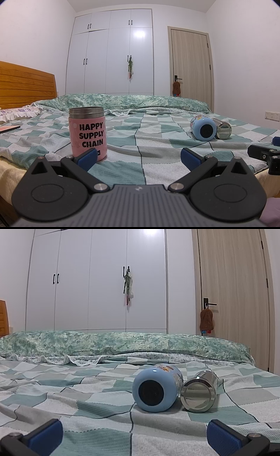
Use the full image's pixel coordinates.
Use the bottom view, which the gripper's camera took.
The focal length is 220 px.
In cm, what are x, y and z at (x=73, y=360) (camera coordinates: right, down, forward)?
(-33.2, 8.5, 106.6)

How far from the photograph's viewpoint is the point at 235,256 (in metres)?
2.232

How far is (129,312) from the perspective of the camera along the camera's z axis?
236.8 cm

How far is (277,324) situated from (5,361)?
8.344 ft

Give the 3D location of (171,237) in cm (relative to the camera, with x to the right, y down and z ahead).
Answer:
(35.8, -121.8, 231.9)

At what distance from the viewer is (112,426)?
0.287 metres

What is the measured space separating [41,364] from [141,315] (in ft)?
4.793

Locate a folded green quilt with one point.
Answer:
[105, 341]

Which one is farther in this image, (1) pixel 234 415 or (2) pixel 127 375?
(2) pixel 127 375

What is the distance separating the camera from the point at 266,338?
2178 millimetres

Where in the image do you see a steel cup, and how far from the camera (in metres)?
[199,394], 0.365 metres

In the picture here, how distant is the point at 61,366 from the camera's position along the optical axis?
1011 mm

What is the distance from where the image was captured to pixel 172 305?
2.316 meters

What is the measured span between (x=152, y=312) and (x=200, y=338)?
1.195 m

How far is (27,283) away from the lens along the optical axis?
2.544m

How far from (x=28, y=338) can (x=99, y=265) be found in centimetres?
139.9

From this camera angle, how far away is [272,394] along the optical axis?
0.402 m

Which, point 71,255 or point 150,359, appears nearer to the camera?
point 150,359

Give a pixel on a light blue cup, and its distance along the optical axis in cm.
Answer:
[156,389], 36.7 cm

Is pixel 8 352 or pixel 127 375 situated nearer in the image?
pixel 127 375
